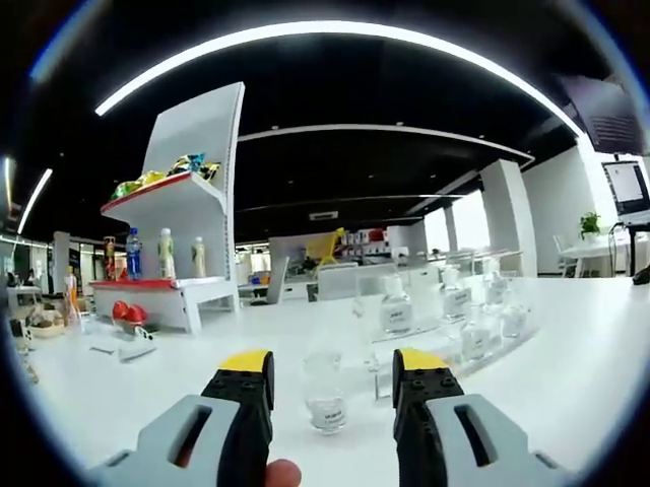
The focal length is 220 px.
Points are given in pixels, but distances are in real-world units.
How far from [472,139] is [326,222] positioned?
13.531ft

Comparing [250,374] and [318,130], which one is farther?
[318,130]

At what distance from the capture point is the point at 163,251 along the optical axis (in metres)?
0.56

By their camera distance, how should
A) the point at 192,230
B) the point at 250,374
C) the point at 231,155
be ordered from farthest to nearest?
the point at 231,155 > the point at 192,230 > the point at 250,374

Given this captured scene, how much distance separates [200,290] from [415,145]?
3.65 metres

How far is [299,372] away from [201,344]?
30.3cm

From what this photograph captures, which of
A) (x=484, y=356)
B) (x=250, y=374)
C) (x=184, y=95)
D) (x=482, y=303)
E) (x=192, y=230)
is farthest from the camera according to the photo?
(x=184, y=95)

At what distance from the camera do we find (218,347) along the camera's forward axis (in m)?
0.43

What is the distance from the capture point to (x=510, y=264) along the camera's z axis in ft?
9.83

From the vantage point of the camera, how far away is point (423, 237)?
17.573 feet

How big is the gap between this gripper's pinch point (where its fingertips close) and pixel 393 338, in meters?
0.18

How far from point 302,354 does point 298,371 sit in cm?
7.8

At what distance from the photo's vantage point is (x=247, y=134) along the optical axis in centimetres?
255.0

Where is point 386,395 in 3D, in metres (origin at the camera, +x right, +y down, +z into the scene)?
(0.069, 0.187, 0.217)

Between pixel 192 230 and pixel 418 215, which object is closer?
pixel 192 230

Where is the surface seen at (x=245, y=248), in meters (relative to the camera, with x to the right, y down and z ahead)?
(-2.381, 0.037, 5.590)

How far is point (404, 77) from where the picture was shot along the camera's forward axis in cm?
181.8

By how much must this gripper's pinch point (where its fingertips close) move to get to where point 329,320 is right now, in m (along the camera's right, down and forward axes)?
(-0.004, 0.186, 0.539)

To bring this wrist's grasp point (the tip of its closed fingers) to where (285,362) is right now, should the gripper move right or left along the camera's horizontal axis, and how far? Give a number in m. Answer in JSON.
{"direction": "left", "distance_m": 0.084}

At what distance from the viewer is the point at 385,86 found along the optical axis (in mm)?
1991

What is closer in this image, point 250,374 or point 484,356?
point 250,374

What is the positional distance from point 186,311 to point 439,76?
3.05 m

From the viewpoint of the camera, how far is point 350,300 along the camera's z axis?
97.0cm

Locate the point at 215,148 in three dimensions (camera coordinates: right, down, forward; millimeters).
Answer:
(-600, -508, 912)

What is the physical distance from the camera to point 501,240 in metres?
3.35

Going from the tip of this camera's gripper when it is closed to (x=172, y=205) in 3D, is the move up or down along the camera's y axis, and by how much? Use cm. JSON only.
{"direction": "up", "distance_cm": 23.2}

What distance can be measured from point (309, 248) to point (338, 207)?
287.5 centimetres
